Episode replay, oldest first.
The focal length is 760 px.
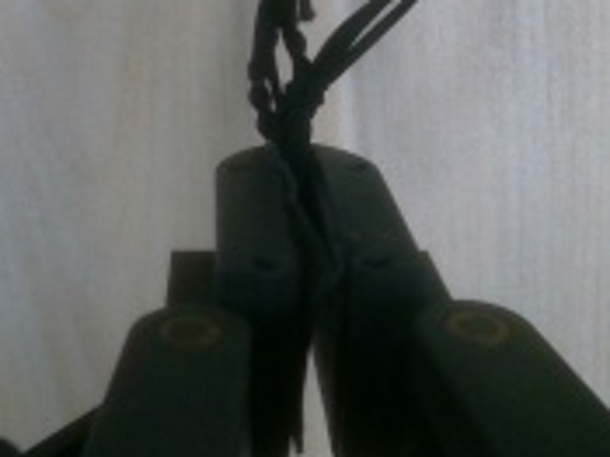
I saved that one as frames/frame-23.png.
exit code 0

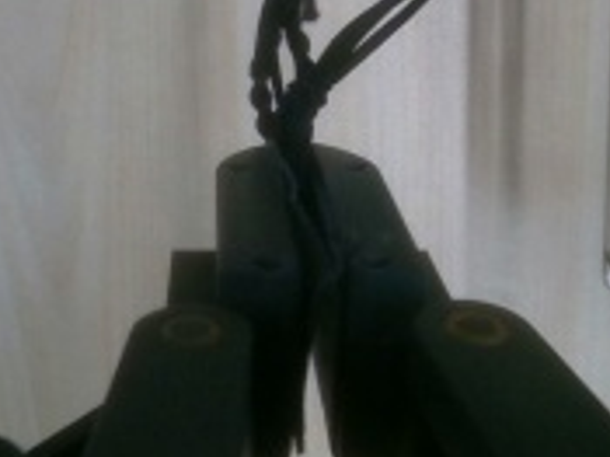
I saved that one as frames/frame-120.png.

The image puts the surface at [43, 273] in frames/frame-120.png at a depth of 18.7 centimeters.
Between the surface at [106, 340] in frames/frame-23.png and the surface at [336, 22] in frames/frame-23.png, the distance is 7.7 centimeters.
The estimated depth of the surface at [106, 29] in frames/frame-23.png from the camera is 13.3 centimeters.
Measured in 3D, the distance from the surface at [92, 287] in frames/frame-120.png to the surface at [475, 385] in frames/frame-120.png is 14.0 centimeters.
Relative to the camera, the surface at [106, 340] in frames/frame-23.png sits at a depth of 15.3 centimeters.
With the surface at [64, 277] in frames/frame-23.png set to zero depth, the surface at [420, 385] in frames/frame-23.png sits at -7.6 centimeters.
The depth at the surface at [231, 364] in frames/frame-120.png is 6.8 centimeters.
